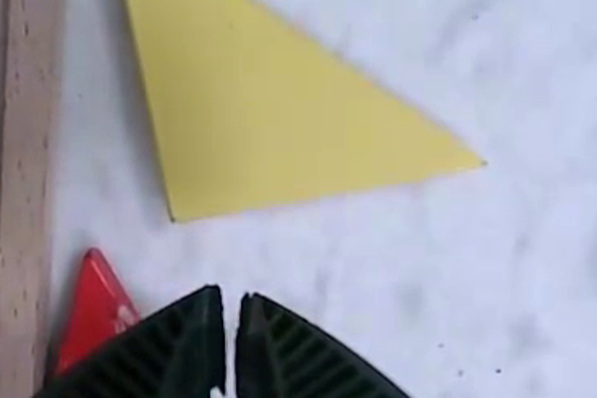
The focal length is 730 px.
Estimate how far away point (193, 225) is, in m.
0.169
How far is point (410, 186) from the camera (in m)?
0.167
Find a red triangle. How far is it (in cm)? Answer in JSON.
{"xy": [104, 313], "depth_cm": 16.4}
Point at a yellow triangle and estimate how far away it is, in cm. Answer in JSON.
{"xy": [266, 122], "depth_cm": 15.7}
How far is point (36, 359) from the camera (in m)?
0.167
